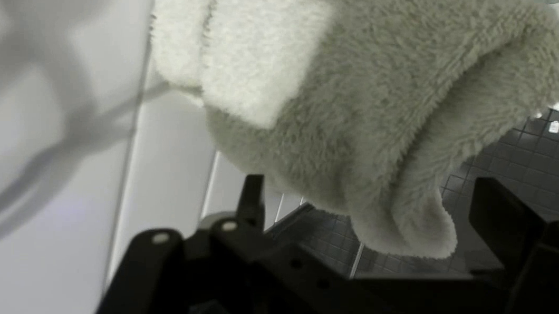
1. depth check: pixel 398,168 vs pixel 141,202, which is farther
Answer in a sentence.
Pixel 141,202 is the farther one.
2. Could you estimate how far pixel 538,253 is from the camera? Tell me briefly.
Depth: 0.094 meters.
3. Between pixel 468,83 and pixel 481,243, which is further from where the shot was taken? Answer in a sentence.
Pixel 481,243 is the farther one.
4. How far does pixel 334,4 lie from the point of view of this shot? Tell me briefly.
Looks like 0.133 meters.
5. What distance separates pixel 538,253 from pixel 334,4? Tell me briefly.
0.098 meters
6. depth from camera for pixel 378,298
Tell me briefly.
Roughly 0.079 meters.
